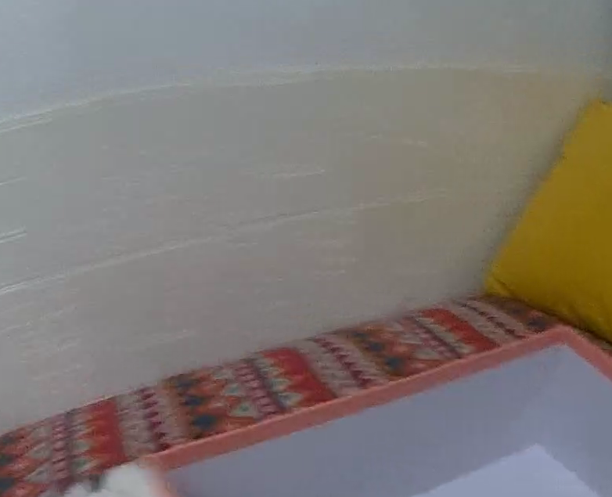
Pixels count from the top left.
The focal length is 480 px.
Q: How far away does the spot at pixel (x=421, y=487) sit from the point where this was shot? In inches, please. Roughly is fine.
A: Somewhere near 16 in.
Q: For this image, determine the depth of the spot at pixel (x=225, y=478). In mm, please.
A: The depth is 321 mm.
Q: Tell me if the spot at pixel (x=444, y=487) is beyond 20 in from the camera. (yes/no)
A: No
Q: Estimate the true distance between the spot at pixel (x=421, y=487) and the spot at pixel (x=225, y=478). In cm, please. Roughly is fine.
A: They're about 18 cm apart.
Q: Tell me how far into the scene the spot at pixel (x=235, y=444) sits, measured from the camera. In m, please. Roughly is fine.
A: Estimated at 0.32 m.
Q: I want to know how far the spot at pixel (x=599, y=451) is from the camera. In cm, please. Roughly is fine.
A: 37 cm, roughly.
